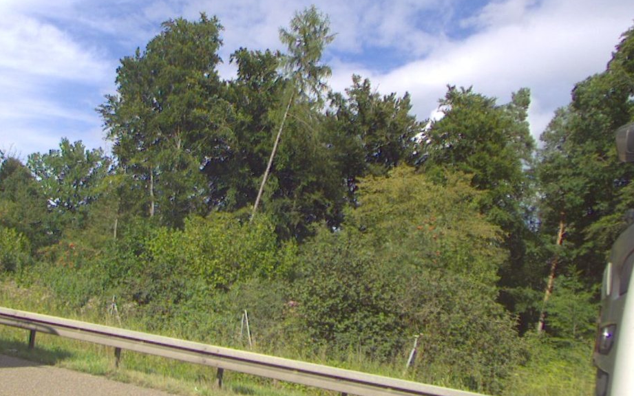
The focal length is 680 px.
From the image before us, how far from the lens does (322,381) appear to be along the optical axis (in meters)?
9.30

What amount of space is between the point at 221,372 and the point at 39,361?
10.8ft

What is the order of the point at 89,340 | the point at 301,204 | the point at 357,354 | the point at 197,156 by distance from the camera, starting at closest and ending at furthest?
the point at 89,340 → the point at 357,354 → the point at 197,156 → the point at 301,204

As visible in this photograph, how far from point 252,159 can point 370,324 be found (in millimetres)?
57031

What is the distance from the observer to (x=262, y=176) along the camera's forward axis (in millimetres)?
60887

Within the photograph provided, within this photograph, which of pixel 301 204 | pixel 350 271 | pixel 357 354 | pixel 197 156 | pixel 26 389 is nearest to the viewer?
pixel 26 389

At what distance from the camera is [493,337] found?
1611 cm

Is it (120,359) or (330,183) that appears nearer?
(120,359)

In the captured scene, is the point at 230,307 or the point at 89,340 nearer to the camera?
the point at 89,340

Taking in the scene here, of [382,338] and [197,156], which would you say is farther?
[197,156]

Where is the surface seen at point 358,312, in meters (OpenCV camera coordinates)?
(0.99, 2.67, 16.74)

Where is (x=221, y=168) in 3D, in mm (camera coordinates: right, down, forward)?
(-8578, -2563, 61146)

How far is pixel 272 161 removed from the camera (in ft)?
191

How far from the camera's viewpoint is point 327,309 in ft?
54.3

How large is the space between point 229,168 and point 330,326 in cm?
4511

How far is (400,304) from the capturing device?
16615 mm

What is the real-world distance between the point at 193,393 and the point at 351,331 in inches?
285

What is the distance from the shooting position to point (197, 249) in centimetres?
2335

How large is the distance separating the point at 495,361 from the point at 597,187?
46802 mm

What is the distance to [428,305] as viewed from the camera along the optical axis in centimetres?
1651

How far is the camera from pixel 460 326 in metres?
16.2

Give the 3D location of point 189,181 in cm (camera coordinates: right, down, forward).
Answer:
(-1044, -139, 5580)

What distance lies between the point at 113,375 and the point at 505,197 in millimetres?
51169
